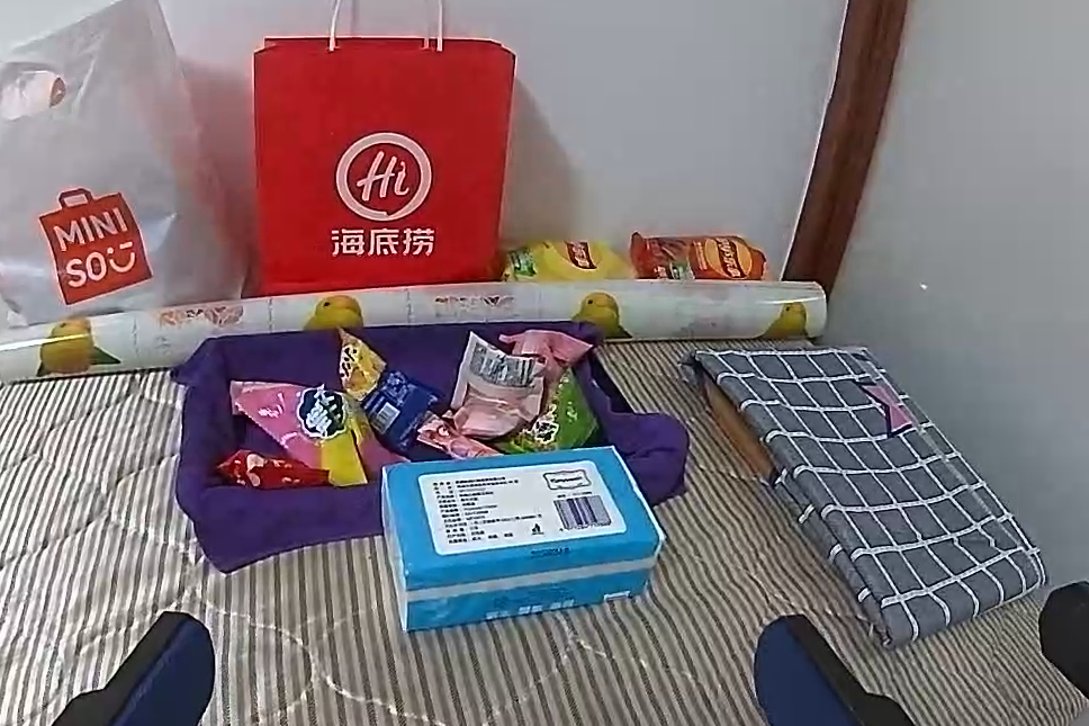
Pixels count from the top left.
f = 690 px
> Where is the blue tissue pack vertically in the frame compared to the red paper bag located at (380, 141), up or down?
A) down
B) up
A
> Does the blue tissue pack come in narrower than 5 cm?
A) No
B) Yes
A
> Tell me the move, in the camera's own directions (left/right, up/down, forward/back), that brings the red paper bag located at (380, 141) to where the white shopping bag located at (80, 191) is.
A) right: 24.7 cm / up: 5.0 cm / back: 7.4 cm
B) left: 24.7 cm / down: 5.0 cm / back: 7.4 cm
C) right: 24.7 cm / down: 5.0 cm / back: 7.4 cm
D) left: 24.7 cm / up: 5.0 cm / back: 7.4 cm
B
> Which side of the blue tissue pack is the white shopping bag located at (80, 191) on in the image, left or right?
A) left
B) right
A
